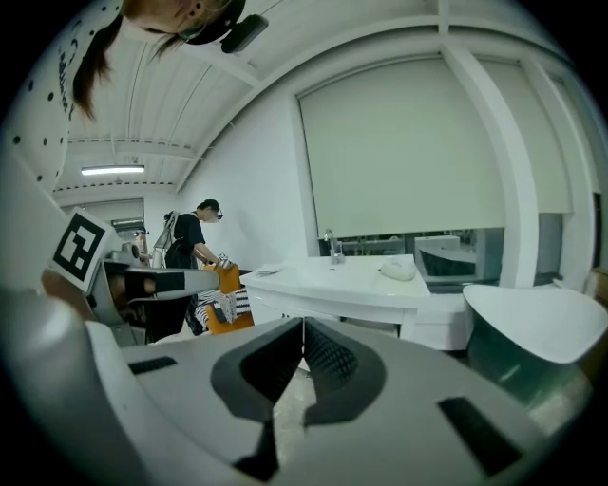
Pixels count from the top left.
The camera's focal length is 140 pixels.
Is the spot at pixel (279, 257) nearer than 240 cm to the camera or not? (yes/no) Answer: yes
Is the spot at pixel (432, 247) nearer than 60 cm to the camera or not? (yes/no) Answer: no
Is the spot at pixel (304, 128) nearer than 64 cm to the camera or not? (yes/no) Answer: no
